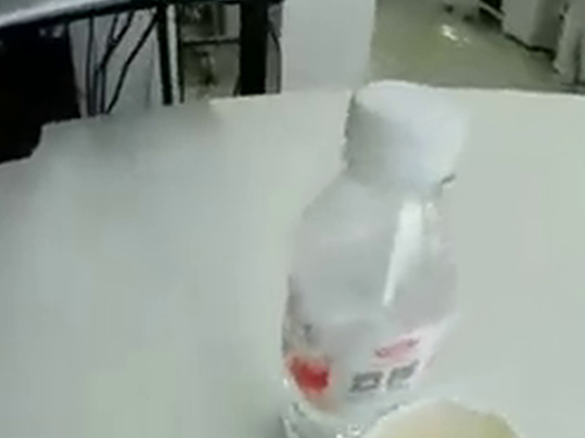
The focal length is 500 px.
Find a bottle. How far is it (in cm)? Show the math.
Location: (370, 313)
Edges: (293, 270), (455, 291)
Size in pixels = √((455 − 293)² + (291 − 270)²) = 163 px
Actual size ≈ 5.3 cm
Distance = focal length × actual size ÷ size in pixels = 500 × 5.3 ÷ 163 = 16.3 cm
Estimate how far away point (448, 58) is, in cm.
302.7
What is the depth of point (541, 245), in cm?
38.1
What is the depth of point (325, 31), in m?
1.832
